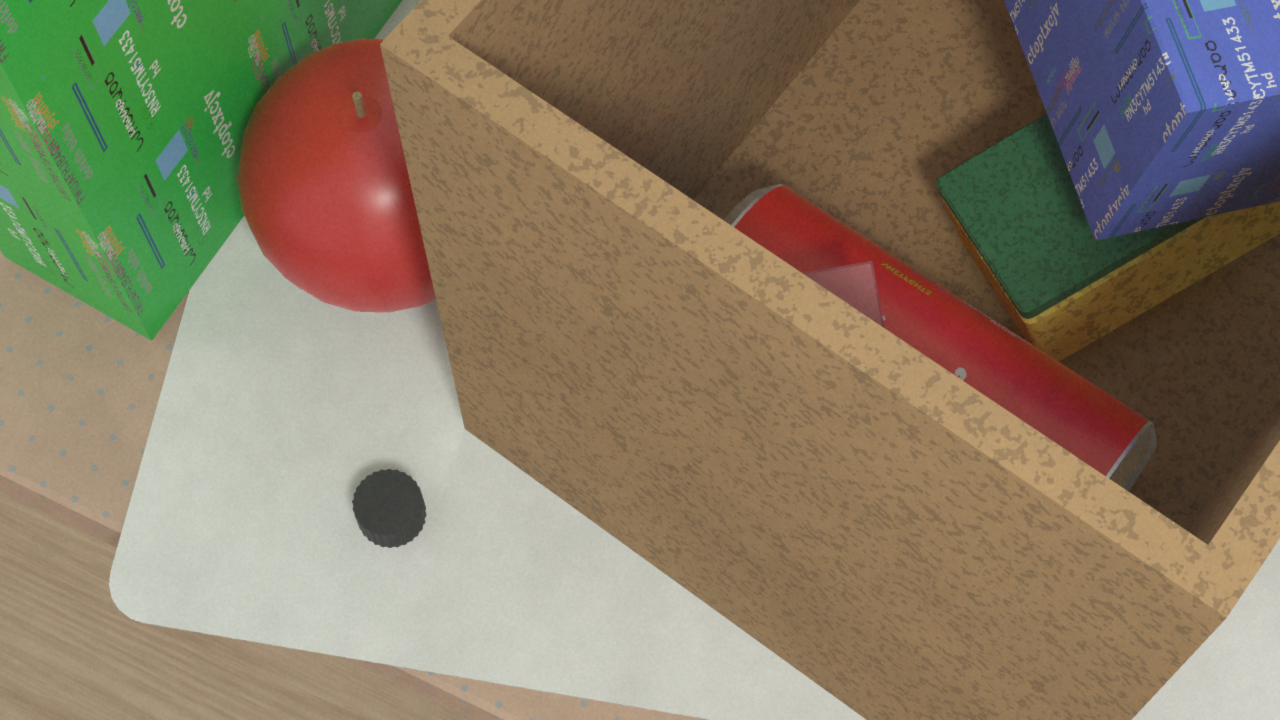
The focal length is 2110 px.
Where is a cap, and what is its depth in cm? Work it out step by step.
Position in the image: (389, 508)
Edges: (377, 472), (401, 544)
Size in the image = √((401 - 377)² + (544 - 472)²) = 76 px
Actual size ≈ 2.2 cm
Depth = focal length · actual size / size in the image = 2110 · 2.2 / 76 = 61.1 cm
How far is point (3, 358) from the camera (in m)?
0.642
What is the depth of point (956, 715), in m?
0.538
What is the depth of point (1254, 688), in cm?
60.1
